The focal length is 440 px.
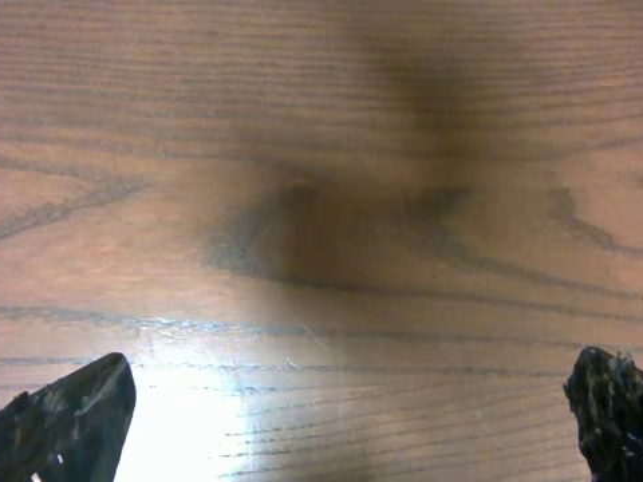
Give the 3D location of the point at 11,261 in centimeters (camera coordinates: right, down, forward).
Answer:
(-13.8, 0.9, 20.0)

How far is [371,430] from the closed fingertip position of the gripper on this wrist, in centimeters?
12.4

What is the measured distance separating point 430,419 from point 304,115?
16.0cm

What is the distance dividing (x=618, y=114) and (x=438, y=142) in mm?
106

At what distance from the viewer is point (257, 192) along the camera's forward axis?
0.211 m

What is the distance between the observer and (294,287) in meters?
0.208

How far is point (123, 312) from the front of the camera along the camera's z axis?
0.660ft

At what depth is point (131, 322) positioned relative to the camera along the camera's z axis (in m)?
0.201

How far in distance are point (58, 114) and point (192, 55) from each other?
0.068m

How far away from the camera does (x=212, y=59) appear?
216 millimetres

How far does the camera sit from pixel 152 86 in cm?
21.3

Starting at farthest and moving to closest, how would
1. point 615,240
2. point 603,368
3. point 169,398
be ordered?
point 615,240
point 169,398
point 603,368

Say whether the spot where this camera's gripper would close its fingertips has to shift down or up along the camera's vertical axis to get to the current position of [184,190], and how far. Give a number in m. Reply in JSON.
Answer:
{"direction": "up", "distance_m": 0.058}

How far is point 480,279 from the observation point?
21.5 cm

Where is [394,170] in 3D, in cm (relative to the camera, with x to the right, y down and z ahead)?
(3.7, -3.5, 21.7)

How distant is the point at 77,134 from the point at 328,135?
0.389ft

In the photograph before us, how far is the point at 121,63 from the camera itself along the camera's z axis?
0.213 m

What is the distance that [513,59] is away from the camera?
22.8 cm

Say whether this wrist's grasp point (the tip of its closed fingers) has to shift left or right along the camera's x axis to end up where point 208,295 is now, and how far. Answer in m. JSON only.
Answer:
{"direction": "left", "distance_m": 0.057}

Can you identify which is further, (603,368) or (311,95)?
(311,95)

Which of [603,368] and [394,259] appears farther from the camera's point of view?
[394,259]

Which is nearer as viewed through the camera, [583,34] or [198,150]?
[198,150]

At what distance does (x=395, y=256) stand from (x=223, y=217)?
85mm

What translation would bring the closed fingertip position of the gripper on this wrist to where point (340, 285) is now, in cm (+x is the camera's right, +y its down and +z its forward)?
(0.5, -1.3, 11.5)

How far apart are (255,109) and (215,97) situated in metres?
0.020

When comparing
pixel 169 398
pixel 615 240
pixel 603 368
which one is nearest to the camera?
pixel 603 368

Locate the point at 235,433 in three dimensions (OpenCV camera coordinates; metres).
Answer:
(-0.039, 0.087, 0.199)
